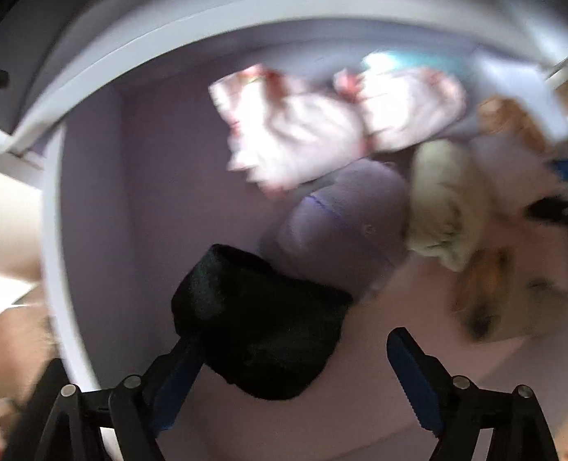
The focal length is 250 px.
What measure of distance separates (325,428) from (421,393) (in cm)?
12.6

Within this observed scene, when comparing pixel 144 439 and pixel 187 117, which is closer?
pixel 144 439

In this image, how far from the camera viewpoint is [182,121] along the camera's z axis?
19.2 centimetres

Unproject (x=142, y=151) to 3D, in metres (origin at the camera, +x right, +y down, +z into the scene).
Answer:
(-0.122, -0.071, 0.186)

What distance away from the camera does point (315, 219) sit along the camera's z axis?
14.7 cm

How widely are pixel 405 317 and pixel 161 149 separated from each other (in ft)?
0.780

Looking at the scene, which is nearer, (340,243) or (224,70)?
(340,243)

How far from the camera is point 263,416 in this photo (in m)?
0.153

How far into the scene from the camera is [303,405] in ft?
0.509

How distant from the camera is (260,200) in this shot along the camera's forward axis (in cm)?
17.8

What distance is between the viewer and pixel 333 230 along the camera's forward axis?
14.5 centimetres

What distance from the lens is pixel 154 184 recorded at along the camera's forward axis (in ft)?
0.593

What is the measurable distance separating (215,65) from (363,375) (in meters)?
0.302

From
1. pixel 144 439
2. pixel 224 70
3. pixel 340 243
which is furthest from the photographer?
pixel 224 70

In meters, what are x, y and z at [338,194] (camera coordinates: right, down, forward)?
(0.033, -0.022, 0.150)

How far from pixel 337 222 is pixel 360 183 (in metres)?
0.031

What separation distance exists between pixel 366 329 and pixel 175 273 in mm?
145

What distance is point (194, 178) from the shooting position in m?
0.182

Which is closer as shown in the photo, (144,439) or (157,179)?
(144,439)

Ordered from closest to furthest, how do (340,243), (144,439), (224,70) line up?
1. (144,439)
2. (340,243)
3. (224,70)

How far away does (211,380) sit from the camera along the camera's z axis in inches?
6.21

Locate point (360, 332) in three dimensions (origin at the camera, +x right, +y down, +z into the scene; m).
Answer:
(0.055, 0.074, 0.167)

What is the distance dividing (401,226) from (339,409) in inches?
5.64
